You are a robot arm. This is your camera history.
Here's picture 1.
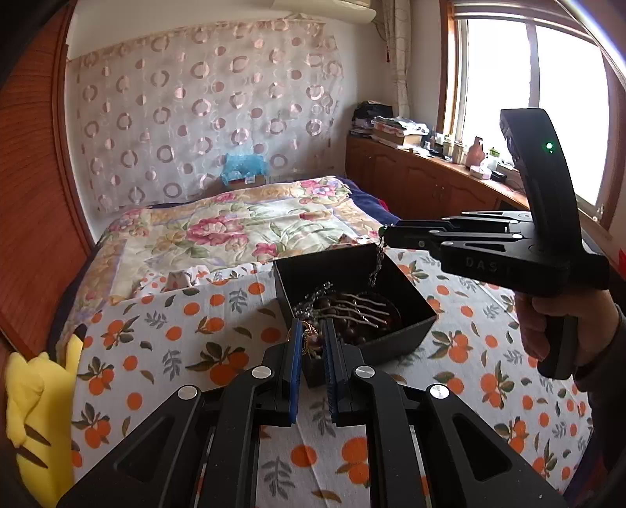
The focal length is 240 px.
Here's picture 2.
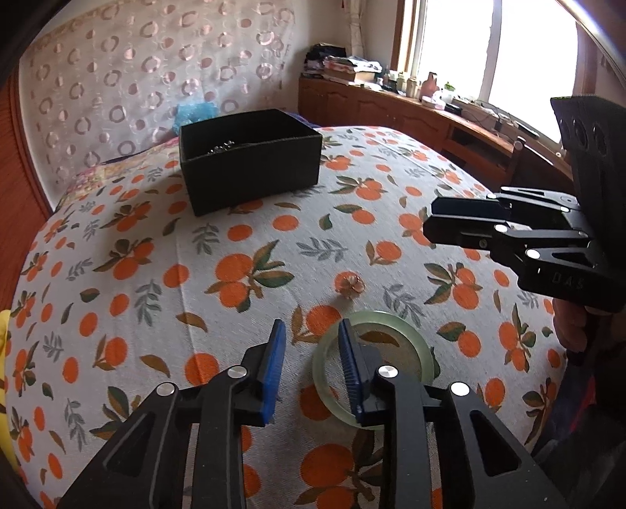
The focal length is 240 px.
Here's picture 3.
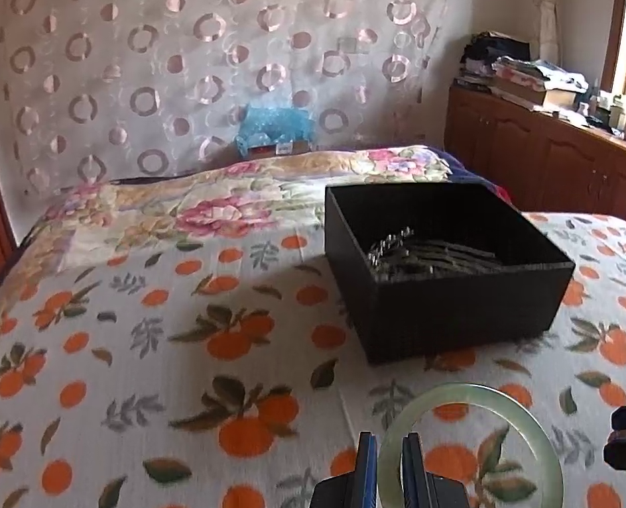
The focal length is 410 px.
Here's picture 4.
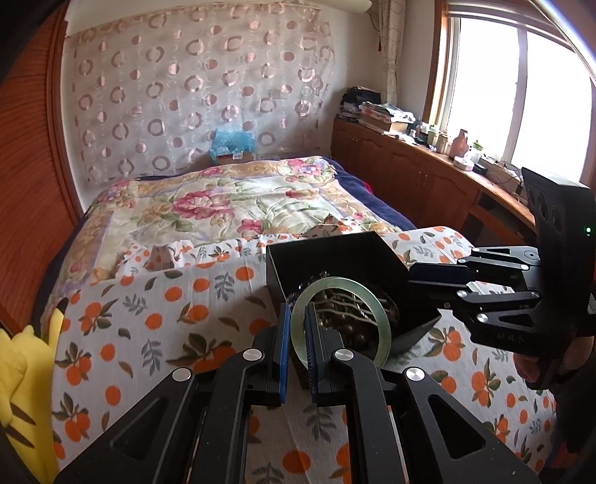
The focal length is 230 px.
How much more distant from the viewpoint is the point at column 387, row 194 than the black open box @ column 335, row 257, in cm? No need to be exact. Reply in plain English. That's about 136 cm.
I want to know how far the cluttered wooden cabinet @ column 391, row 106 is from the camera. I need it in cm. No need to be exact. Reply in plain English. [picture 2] 120 cm or so.
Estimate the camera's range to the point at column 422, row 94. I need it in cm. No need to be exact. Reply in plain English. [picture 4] 135 cm.
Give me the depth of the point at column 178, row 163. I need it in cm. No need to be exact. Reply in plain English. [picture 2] The depth is 27 cm.
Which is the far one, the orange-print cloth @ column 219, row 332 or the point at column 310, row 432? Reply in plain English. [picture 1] I think the orange-print cloth @ column 219, row 332.
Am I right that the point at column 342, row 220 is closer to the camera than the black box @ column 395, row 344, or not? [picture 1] No
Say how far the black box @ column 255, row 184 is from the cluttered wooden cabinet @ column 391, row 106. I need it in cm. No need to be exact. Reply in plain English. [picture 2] It's about 146 cm.
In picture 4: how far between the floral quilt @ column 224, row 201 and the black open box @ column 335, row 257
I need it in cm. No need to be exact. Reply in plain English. Roughly 82 cm.
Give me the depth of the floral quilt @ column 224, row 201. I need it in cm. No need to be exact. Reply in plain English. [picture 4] Somewhere near 95 cm.
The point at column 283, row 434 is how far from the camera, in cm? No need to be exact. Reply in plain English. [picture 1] Around 16 cm.
